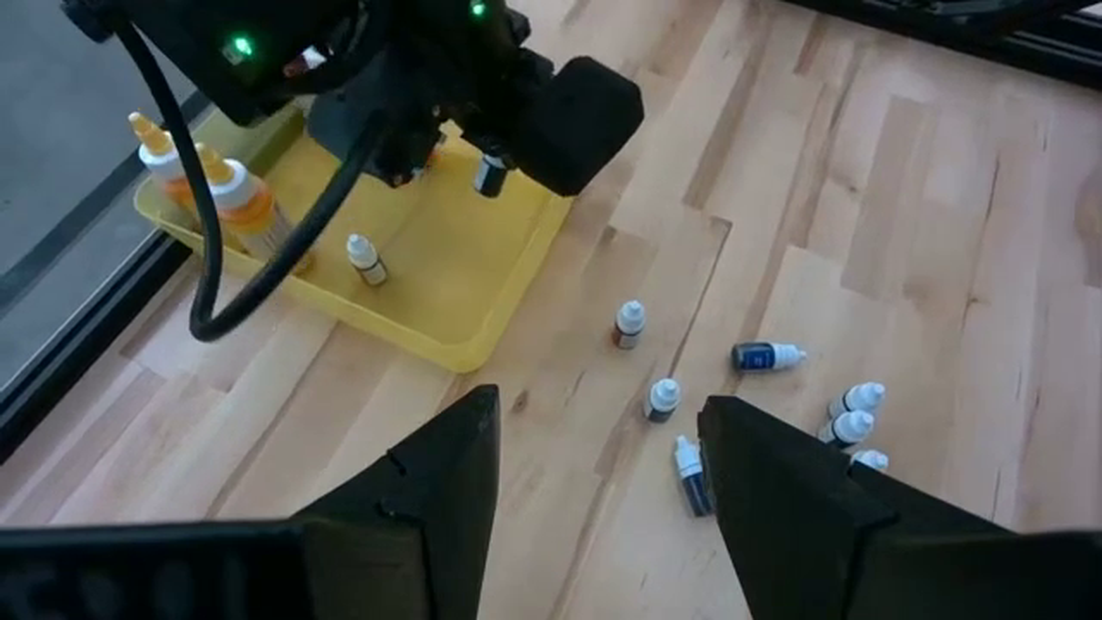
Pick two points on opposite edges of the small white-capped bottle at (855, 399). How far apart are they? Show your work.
Physical span: about 3.3 cm
Edge pixels: (833, 401), (884, 397)
Apparent span = sqrt((884 - 833)^2 + (401 - 397)^2) = 51 px
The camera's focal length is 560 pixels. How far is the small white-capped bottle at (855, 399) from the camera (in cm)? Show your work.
Depth = focal length * physical span / apparent span = 560 * 3.3 / 51 = 36.2 cm
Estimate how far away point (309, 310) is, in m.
0.396
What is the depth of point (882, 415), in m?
0.365
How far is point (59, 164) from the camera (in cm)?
154.0
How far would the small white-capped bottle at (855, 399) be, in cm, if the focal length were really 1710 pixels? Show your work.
Depth = focal length * physical span / apparent span = 1710 * 3.3 / 51 = 110.6 cm
